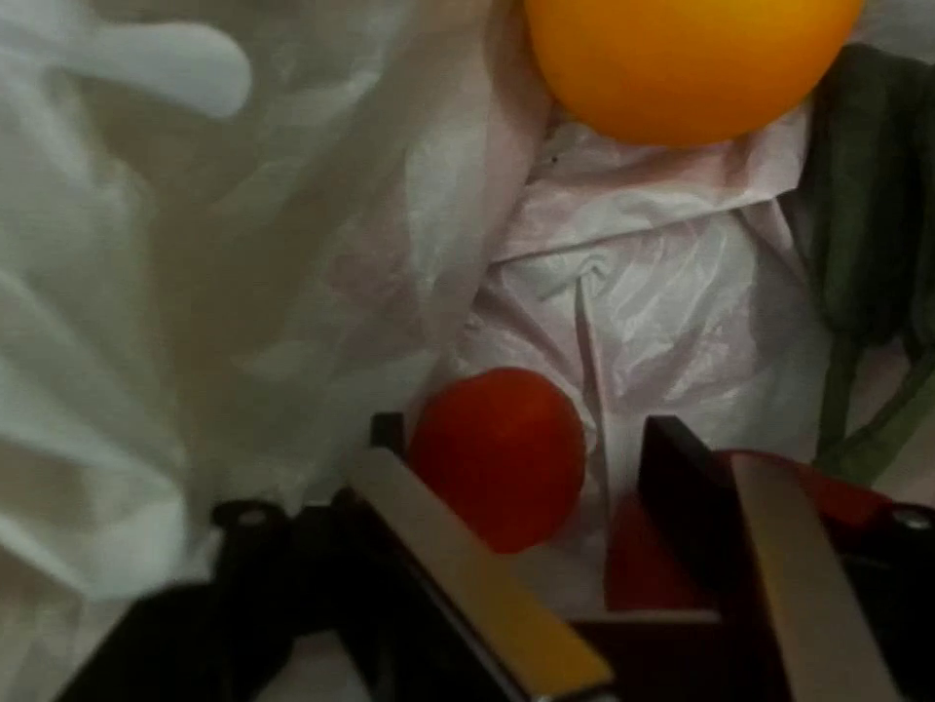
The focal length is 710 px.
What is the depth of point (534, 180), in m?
0.195
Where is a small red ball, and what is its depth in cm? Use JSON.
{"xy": [498, 459], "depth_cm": 17.1}
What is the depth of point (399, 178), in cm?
17.3
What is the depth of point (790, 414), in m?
0.204
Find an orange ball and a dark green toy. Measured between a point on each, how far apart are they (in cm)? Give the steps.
Orange ball: at (690, 67), depth ≈ 15.1 cm
Dark green toy: at (872, 196), depth ≈ 17.9 cm
Offset across the image ≈ 6.1 cm
Depth offset = 17.9 − 15.1 = 2.8 cm
Straight-line distance = √(offset across the image² + depth offset²) = √(6.1² + 2.8²) = 6.7 cm
